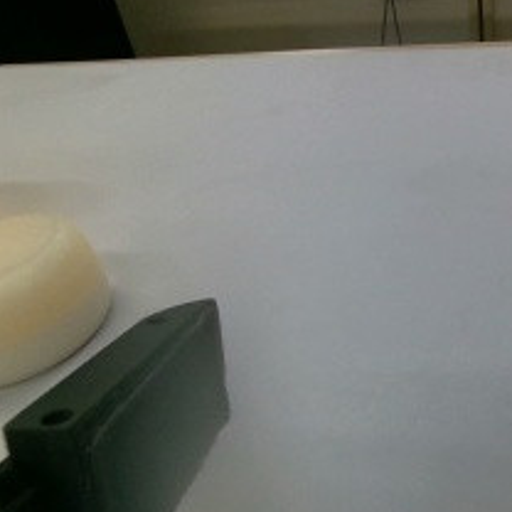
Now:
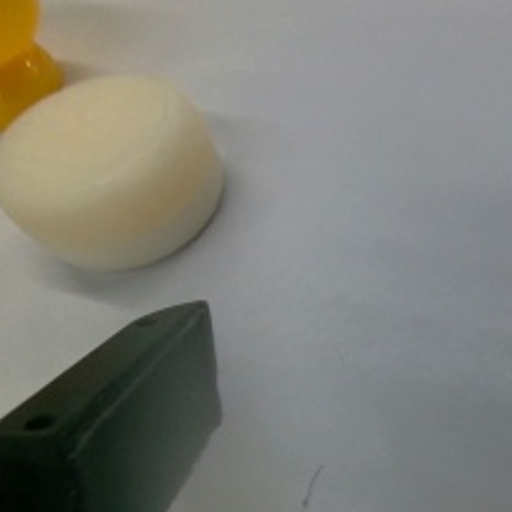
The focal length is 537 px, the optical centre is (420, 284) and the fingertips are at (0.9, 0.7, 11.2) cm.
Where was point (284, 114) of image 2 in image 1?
[176, 246]
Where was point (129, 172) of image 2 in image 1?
[8, 284]
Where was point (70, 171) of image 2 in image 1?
out of view
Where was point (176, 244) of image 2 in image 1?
[54, 360]
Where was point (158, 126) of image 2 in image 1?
[42, 247]
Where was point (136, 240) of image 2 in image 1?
[11, 349]
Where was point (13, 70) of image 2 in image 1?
out of view
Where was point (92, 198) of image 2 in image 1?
out of view
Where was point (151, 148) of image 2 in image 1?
[32, 264]
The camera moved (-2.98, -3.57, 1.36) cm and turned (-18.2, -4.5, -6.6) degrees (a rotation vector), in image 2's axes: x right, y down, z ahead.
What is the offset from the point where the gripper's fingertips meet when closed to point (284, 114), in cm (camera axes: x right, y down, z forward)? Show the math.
Same point in image 1: (176, 246)
Lens distortion: small
With the camera's turn undone = (176, 246) rotated by (18.2, 4.5, 6.6) degrees = (224, 41)
Shift in y = 41 - 114 = -73 px
Pixels from centre = 41 - 284 = -243 px
Depth = (focal length * move down - pixels from centre * move ahead) / shift = (537 * (-3.57) - (-243) * 1.36) / (-73) = (-1917.09 - (-330.48)) / (-73) = -1586.61 / (-73) = 21.7 cm
Right of the camera = (x - centre x) * depth / focal length = (284 - 420) * 21.7 / 537 = -5.5 cm
Down from the camera = (y - centre y) * depth / focal length = (114 - 284) * 21.7 / 537 = -6.9 cm
From the fingertips = (right, down, depth) - fingertips = (-5.5, -6.9, 21.7) - (0.9, 0.7, 11.2) = (-6.4, -7.6, 10.5) cm
Is that point where the fingertips would close? no
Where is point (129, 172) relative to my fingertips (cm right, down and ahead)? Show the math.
Same point in image 1: (8, 284)
Lens distortion: small
With the camera's turn undone = (8, 284) rotated by (18.2, 4.5, 6.6) degrees = (60, 66)
Shift in y = 66 - 172 = -106 px
Pixels from centre = 66 - 284 = -218 px
Depth = (focal length * move down - pixels from centre * move ahead) / shift = (537 * (-3.57) - (-218) * 1.36) / (-106) = (-1917.09 - (-296.48)) / (-106) = -1620.61 / (-106) = 15.3 cm
Right of the camera = (x - centre x) * depth / focal length = (129 - 420) * 15.3 / 537 = -8.3 cm
Down from the camera = (y - centre y) * depth / focal length = (172 - 284) * 15.3 / 537 = -3.2 cm
From the fingertips = (right, down, depth) - fingertips = (-8.3, -3.2, 15.3) - (0.9, 0.7, 11.2) = (-9.2, -3.9, 4.1) cm
Is that point where the fingertips would close? no
